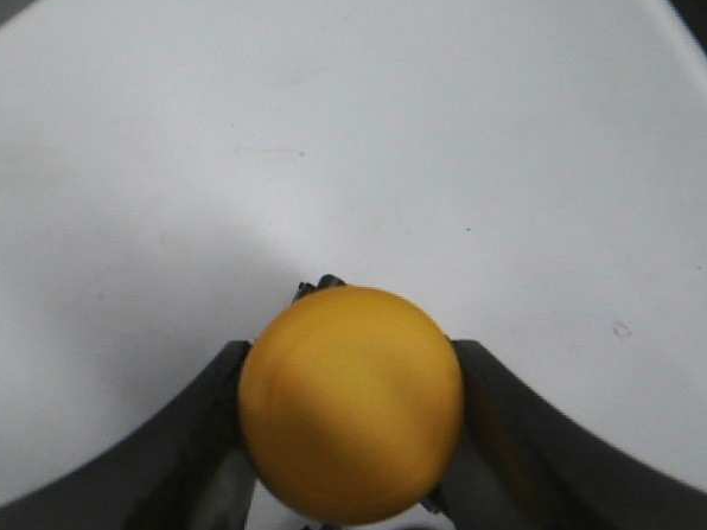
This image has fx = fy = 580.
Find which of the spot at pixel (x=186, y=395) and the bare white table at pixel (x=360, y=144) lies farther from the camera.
The bare white table at pixel (x=360, y=144)
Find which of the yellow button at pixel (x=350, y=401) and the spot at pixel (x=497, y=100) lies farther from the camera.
The spot at pixel (x=497, y=100)
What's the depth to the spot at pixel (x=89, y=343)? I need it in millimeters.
185 mm
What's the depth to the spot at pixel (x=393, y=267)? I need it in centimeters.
21.5 cm
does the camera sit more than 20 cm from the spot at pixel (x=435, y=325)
No
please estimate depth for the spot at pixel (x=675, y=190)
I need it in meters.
0.251 m
